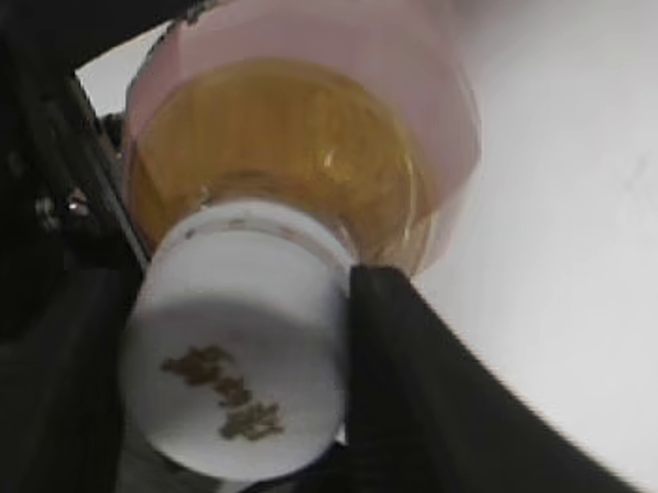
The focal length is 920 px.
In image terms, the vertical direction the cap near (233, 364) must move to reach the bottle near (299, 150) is up.
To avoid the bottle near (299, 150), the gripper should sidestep left.
